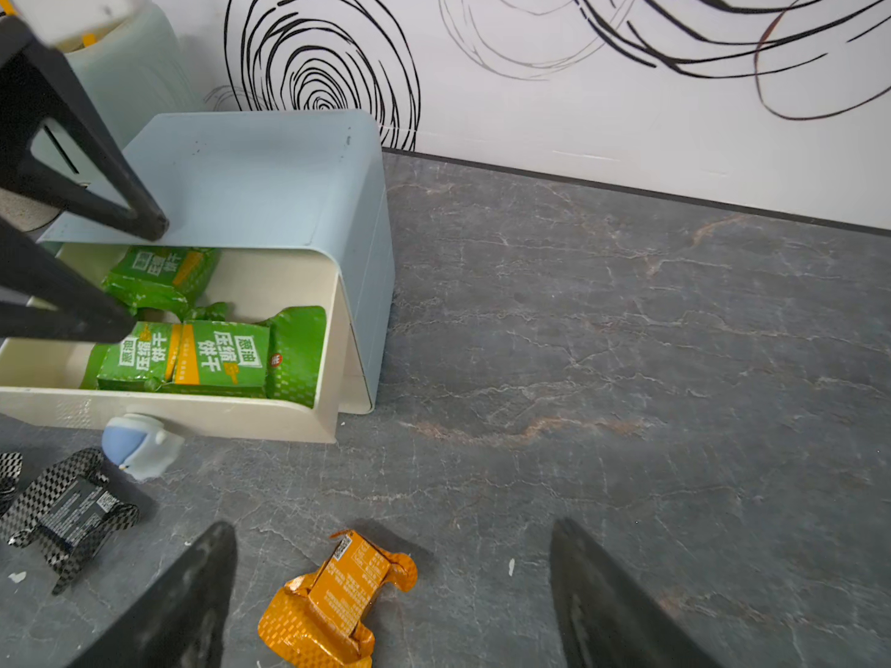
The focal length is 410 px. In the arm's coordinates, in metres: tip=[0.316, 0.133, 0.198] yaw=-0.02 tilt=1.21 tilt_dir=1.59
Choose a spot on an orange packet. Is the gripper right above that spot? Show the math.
Orange packet: pixel (314, 631)
Where the gripper would land: (429, 634)
Gap right in the image ≈ -0.062 m
Gap up in the image ≈ 0.000 m
Image right, in the arm's axes = (cos(yaw), sin(yaw)) = (cos(-0.02), sin(-0.02)) = (1.000, -0.020)
Image up, in the arm's axes = (-sin(yaw), cos(yaw)) = (0.020, 1.000)
Move = gap right · image right + gap up · image up = -0.062 · (1.000, -0.020) + 0.000 · (0.020, 1.000) = (-0.062, 0.001) m
Target = tip + move = (0.316, 0.133) + (-0.062, 0.001) = (0.254, 0.134) m
Distance to move = √((-0.062)² + 0.001²) = 0.062 m
Lined up (within 0.02 m)? 0.062 ≥ 0.02, so no
